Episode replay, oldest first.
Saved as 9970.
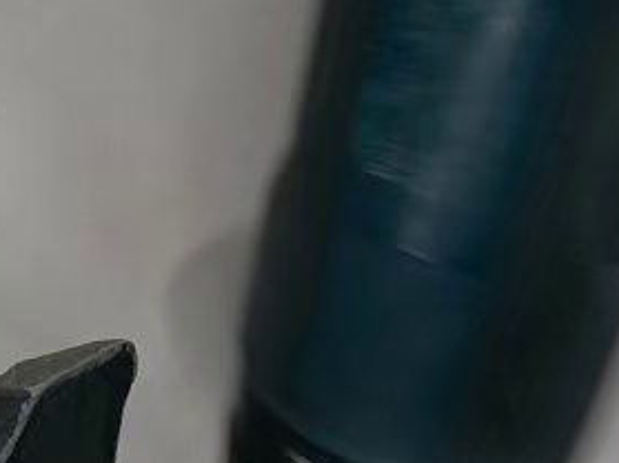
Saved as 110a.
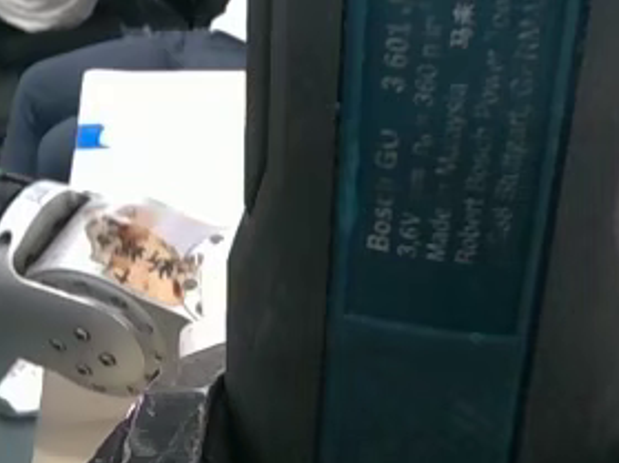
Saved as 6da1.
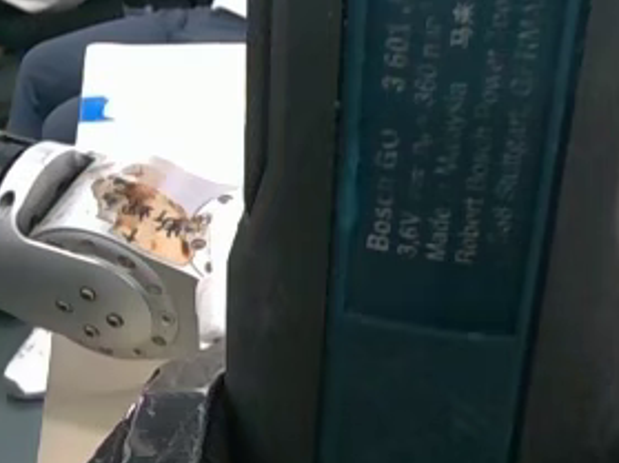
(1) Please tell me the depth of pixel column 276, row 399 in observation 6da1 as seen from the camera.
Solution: Depth: 7 cm.
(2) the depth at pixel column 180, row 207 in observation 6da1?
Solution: Its depth is about 27 cm.
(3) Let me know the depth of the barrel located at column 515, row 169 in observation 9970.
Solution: I'd say 7 cm.
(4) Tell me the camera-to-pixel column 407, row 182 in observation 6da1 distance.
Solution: That's 6 cm.
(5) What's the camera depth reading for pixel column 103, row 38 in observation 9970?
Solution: Approximately 11 cm.
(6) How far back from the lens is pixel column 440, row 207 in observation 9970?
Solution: 7 cm, roughly.
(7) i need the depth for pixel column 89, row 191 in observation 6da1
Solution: Roughly 27 cm from the viewpoint.
